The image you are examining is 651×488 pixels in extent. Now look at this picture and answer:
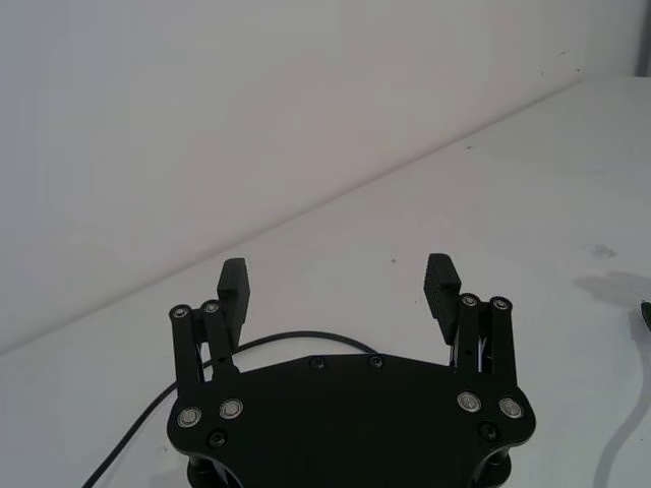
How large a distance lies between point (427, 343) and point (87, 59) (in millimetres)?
343

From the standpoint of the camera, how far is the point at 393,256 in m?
0.40

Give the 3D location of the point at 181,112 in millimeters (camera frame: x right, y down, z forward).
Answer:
(-135, -117, 371)

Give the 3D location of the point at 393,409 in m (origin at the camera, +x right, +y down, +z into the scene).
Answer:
(0.016, 0.042, 0.098)

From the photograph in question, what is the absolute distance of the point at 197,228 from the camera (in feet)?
1.38

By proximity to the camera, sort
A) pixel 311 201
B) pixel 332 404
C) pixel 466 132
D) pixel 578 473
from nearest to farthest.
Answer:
1. pixel 332 404
2. pixel 578 473
3. pixel 311 201
4. pixel 466 132

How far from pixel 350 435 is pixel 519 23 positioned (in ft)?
2.37

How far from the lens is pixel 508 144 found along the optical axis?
23.74 inches

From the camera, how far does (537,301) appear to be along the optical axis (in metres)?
0.32

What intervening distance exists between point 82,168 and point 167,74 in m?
0.11

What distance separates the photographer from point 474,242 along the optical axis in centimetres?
40.2

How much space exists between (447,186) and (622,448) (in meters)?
0.35

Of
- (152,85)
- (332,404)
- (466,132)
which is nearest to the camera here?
(332,404)

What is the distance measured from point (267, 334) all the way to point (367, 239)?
0.523 feet

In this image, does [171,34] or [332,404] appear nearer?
[332,404]

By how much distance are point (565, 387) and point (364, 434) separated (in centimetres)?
22.4

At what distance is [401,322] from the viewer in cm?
31.9

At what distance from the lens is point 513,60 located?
2.143ft

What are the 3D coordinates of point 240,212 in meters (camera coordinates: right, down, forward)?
(-0.096, -0.028, 0.446)

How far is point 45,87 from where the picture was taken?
0.30 meters

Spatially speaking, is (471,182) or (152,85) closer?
(152,85)

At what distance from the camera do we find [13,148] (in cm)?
30.4
